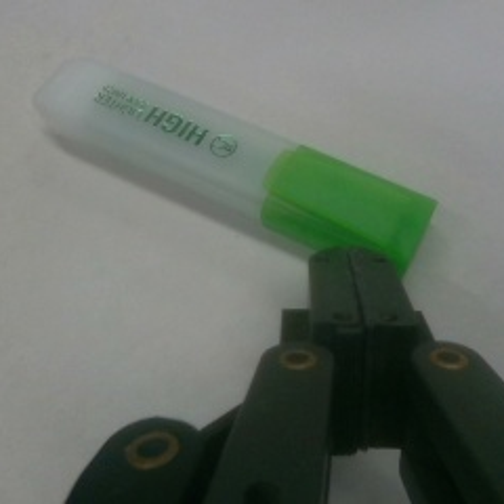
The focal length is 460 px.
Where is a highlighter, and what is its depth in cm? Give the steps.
Pixel: (322, 202)
Endpoints: (215, 200), (247, 124)
Size in the image = √((247 - 215)² + (200 - 124)²) = 82 px
Real size ≈ 2.3 cm
Depth = focal length · real size / size in the image = 460 · 2.3 / 82 = 12.9 cm
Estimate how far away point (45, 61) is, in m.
0.16
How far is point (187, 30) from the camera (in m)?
0.16
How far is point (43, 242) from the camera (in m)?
0.13
